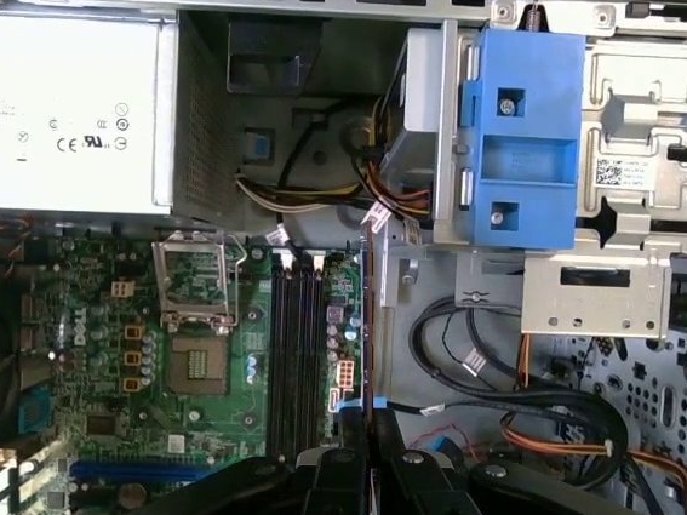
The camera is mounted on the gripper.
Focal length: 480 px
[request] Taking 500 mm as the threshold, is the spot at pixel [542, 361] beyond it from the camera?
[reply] no
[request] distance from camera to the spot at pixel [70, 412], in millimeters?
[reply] approx. 330 mm
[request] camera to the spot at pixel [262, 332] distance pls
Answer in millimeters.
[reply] approx. 334 mm
